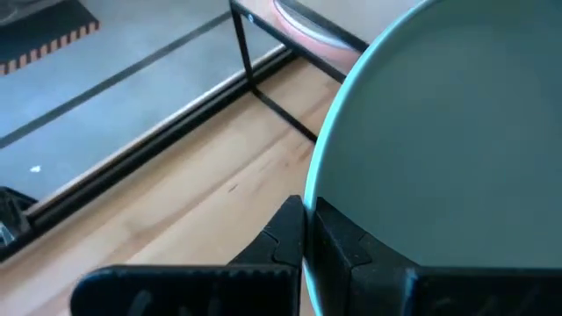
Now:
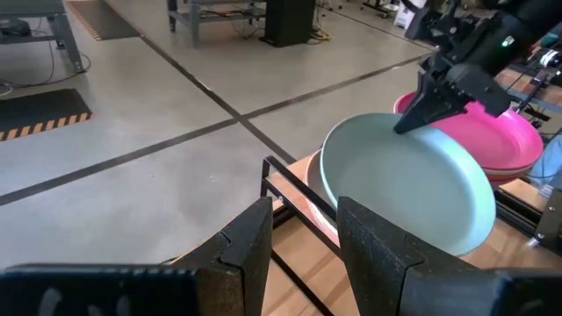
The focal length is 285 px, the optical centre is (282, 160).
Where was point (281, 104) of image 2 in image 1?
out of view
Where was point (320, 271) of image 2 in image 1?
[316, 111]
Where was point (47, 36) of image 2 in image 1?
out of view
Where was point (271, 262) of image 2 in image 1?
[266, 107]
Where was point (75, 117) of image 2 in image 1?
[81, 30]
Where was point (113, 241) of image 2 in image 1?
hidden
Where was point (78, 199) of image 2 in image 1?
[109, 109]
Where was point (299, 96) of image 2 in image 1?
out of view
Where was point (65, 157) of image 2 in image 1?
[85, 72]
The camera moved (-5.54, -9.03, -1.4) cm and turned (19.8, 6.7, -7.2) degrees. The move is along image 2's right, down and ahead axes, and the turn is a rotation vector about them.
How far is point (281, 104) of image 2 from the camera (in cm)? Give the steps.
Match in image 1: out of view, so can't triangulate
Estimated depth ≈ 255.0 cm
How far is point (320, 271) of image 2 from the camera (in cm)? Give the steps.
Match in image 1: (316, 111)
Lens distortion: small
With the camera's turn undone = (316, 111) rotated by (-19.8, -6.7, 7.2) degrees = (282, 213)
Parallax in y = 213 − 271 = -58 px
Pixels from centre = 213 − 160 = 53 px
Depth = (focal length × move down − pixels from centre × move ahead) ÷ parallax = (285 × (-9.03) − 53 × (-1.4)) ÷ (-58) = (-2573.55 − (-74.2)) ÷ (-58) = -2499.35 ÷ (-58) = 43.1 cm
